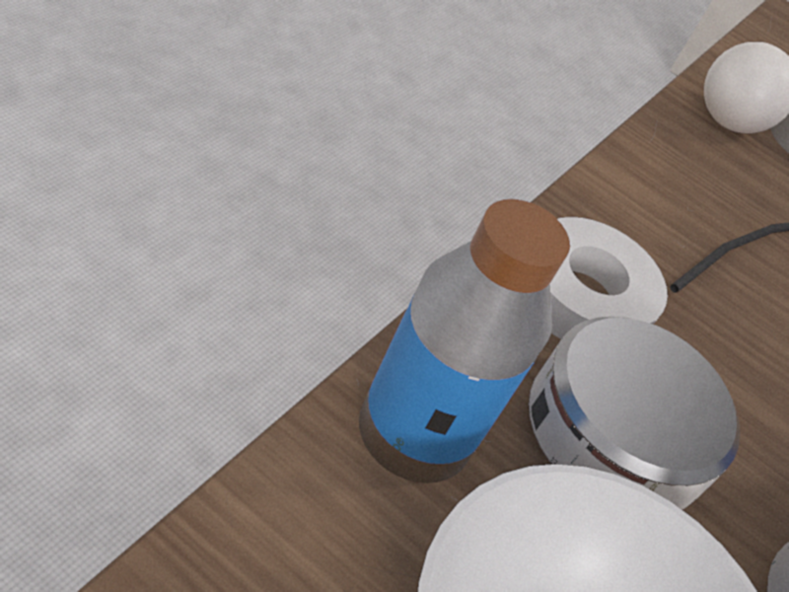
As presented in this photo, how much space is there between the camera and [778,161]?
24.33 inches

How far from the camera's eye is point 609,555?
356 mm

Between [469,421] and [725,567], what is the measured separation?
10.3 cm

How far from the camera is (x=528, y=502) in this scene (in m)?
0.345

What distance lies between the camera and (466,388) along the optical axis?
0.331 m

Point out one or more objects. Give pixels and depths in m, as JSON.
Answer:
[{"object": "bottle", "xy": [465, 343], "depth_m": 0.317}]

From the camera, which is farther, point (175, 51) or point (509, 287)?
point (175, 51)

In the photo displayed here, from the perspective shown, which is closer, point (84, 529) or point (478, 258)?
point (478, 258)

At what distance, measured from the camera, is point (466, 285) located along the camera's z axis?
314 mm

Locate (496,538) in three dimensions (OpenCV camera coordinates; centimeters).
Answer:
(3.7, 8.7, 34.3)

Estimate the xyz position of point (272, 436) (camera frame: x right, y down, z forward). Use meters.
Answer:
(-0.047, 0.055, 0.371)

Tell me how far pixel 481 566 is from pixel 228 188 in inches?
55.21

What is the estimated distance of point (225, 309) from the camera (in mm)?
1499

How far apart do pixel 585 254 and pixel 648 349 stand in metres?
0.080

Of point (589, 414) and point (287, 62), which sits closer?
point (589, 414)

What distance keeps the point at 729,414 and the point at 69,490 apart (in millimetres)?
1019

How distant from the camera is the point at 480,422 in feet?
1.151

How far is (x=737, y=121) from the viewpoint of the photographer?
1.971 ft
